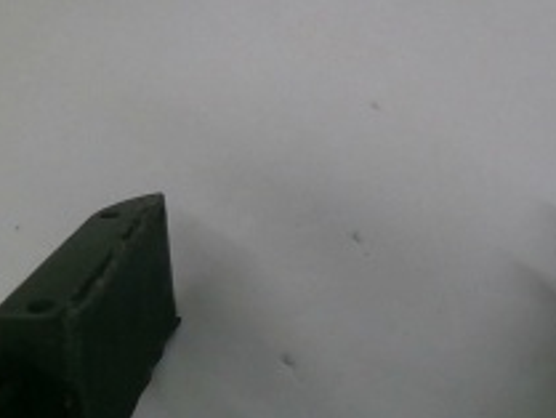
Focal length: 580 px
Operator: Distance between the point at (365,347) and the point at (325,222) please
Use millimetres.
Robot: 25 mm
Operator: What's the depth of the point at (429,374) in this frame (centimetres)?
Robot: The point at (429,374) sits about 10.0 cm away.
